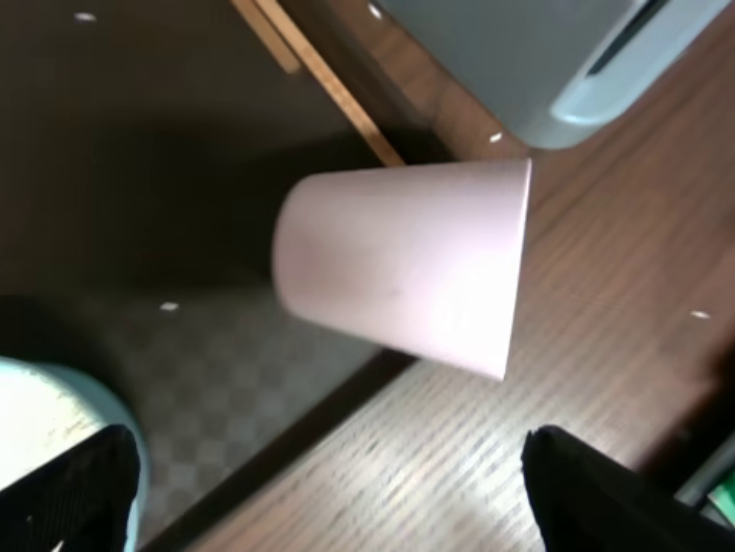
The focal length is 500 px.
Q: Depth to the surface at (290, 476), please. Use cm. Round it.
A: 23 centimetres
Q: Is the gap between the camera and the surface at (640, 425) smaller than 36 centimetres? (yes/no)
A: yes
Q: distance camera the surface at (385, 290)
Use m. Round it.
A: 0.16 metres
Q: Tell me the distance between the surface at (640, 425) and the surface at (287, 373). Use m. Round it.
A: 0.17 metres
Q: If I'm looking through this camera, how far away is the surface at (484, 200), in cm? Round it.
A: 15 centimetres
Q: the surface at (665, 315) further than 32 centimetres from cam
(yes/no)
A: no
